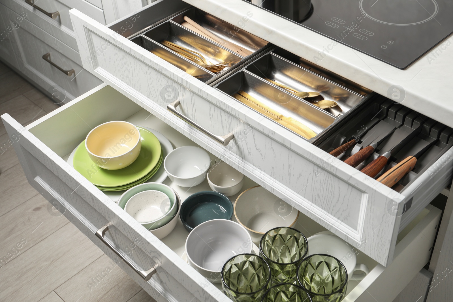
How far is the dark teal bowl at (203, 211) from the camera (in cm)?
105.8
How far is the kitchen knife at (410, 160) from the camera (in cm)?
71.1
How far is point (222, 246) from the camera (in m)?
0.970
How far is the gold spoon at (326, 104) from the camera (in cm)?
92.6
